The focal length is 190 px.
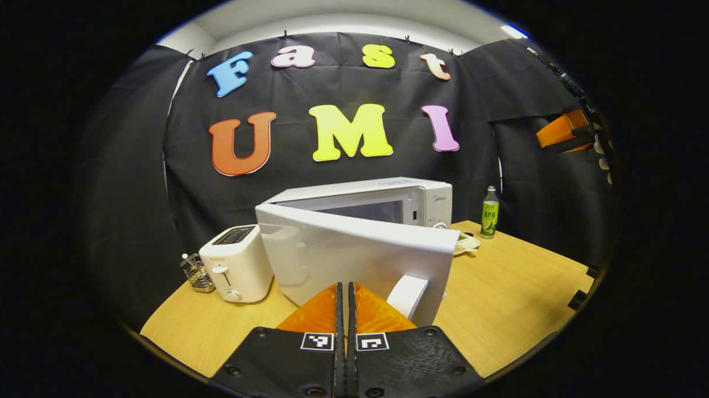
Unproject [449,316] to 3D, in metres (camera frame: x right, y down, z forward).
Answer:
(0.169, 0.233, 0.232)

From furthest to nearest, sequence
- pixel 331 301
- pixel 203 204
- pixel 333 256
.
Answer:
pixel 203 204 > pixel 333 256 > pixel 331 301

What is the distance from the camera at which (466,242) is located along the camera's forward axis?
0.489 metres

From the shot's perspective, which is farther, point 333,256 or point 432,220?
point 432,220

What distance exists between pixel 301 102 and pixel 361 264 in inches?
30.10

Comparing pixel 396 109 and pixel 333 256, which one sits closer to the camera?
pixel 333 256

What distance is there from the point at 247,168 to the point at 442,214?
2.207ft

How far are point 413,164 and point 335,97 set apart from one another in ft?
1.577

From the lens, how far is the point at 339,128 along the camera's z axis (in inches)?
27.82

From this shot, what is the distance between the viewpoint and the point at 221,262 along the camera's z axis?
0.268 m

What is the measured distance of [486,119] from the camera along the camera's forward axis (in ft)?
2.409

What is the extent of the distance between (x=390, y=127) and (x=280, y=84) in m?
0.544

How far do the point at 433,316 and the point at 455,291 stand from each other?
0.262 m

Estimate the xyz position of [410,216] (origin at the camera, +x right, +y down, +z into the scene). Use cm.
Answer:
(11.9, 4.1, 37.4)

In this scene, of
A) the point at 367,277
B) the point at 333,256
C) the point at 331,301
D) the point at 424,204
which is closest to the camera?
the point at 331,301

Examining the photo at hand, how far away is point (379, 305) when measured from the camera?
0.322 ft

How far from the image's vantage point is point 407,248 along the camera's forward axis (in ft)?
0.392

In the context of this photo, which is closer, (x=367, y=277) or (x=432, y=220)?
(x=367, y=277)

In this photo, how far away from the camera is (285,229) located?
21.6 centimetres

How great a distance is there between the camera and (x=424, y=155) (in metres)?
0.773

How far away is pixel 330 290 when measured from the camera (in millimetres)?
121

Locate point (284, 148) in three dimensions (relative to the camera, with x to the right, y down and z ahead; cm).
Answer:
(-27.1, -22.4, 65.6)

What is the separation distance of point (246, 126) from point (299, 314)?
0.775m
